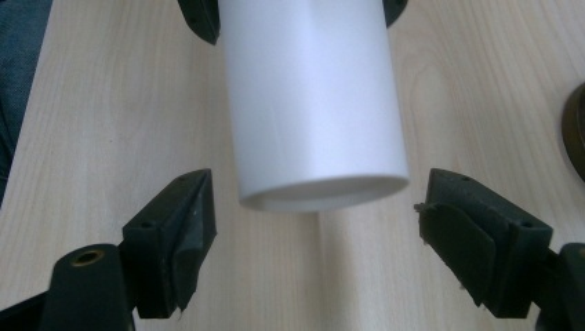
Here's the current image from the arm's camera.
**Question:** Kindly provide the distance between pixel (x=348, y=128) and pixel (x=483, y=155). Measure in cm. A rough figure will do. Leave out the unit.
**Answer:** 15

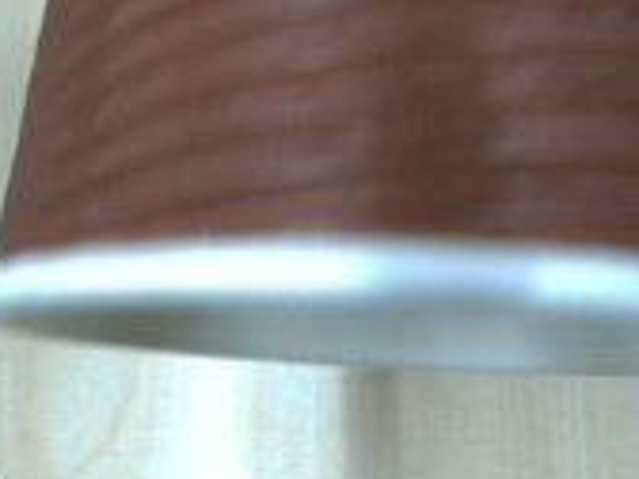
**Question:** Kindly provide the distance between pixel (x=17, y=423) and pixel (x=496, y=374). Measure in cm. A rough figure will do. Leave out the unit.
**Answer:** 12

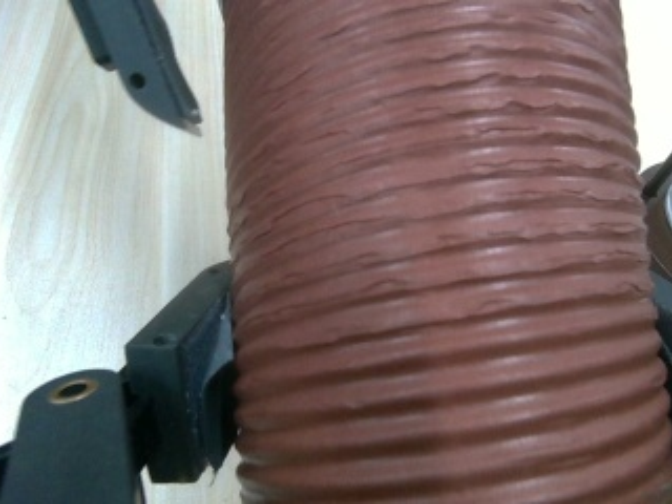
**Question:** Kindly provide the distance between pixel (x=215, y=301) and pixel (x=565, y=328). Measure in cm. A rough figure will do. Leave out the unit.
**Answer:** 5

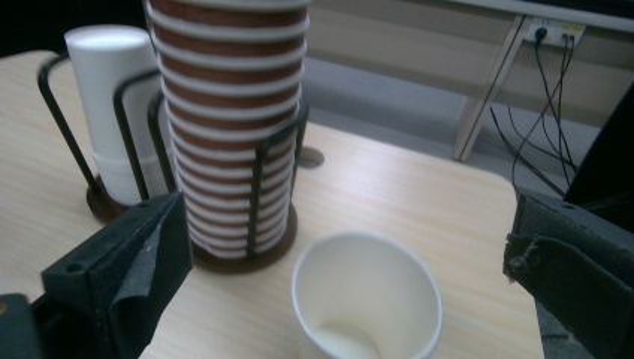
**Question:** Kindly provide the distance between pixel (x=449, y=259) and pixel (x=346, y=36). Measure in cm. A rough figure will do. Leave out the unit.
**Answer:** 138

